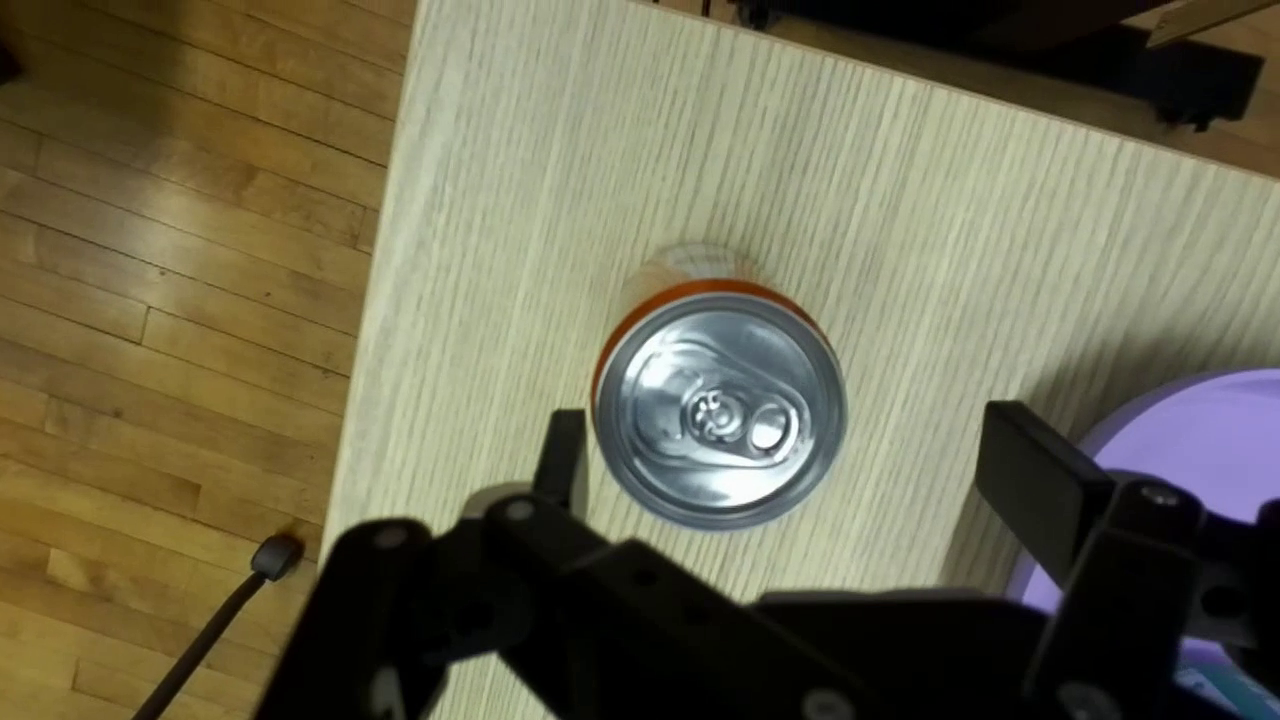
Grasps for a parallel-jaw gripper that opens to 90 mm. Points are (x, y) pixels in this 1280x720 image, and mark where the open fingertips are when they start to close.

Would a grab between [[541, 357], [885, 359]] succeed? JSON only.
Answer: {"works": true}

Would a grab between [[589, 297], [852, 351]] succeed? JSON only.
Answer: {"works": true}

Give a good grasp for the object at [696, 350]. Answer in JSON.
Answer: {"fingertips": [[564, 412], [859, 341]]}

